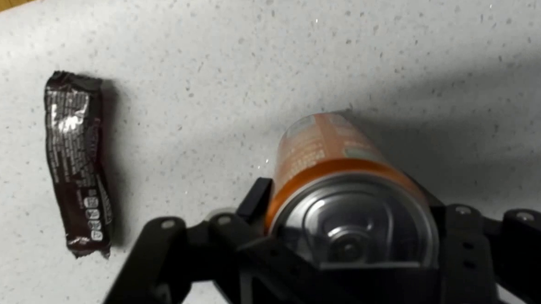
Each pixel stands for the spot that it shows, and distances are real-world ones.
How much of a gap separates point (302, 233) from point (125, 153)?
15.9 cm

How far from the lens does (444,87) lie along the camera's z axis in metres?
0.20

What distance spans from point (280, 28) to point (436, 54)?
0.300ft

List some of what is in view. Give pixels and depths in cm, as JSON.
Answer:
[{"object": "can", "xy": [326, 149], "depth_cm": 12.8}]

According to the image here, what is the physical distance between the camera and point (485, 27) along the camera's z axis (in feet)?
0.63

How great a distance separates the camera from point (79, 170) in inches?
7.96

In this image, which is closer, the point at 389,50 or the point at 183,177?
the point at 389,50

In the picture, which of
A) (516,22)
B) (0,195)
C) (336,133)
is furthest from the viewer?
(0,195)

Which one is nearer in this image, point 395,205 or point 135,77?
point 395,205

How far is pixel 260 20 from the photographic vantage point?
198 mm

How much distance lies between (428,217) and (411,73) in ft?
0.38

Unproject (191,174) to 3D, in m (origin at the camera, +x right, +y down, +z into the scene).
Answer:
(-0.054, 0.015, 0.228)

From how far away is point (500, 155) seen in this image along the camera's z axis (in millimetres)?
212

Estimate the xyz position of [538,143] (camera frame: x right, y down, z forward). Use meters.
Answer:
(0.164, -0.005, 0.209)

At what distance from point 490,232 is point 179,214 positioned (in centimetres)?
18.5

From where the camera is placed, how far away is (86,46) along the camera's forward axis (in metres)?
0.21

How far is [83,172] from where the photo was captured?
203 mm

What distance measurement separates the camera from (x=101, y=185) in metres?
0.22
